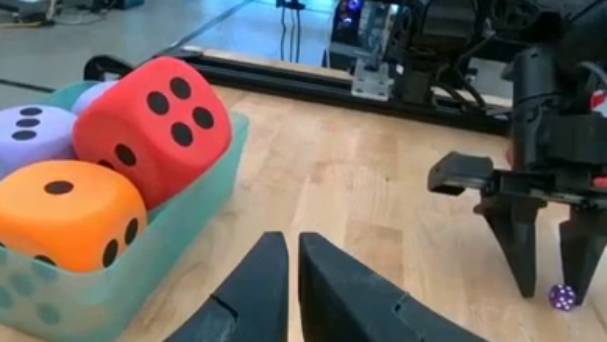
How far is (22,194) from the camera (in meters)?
0.27

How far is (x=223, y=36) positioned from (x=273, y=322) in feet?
12.52

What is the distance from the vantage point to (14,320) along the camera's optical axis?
11.14 inches

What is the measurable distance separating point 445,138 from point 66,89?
17.60 inches

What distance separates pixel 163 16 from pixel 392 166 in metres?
4.08

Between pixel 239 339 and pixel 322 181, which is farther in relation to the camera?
pixel 322 181

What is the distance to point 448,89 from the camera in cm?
71.7

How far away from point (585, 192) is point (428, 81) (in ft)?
1.10

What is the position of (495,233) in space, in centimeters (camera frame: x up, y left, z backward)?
(-5.0, -15.1, -42.5)

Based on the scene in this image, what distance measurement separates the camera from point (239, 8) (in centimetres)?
463.3

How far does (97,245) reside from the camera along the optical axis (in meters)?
0.27

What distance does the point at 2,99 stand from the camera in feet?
7.80

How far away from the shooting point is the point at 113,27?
3731mm

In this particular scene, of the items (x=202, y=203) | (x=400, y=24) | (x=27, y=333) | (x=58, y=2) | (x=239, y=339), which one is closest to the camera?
(x=239, y=339)

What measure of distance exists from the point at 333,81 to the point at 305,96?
5.8 cm

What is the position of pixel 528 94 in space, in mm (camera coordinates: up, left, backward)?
(61, -177, -423)

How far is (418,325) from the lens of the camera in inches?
2.70

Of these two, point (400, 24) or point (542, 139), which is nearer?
point (542, 139)

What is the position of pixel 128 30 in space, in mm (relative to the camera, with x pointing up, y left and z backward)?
(1083, 1347, -3741)

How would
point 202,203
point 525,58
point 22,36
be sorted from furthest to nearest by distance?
point 22,36 > point 525,58 > point 202,203

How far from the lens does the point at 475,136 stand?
67.1cm

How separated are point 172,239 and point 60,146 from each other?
0.329ft

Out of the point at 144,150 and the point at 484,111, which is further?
the point at 484,111
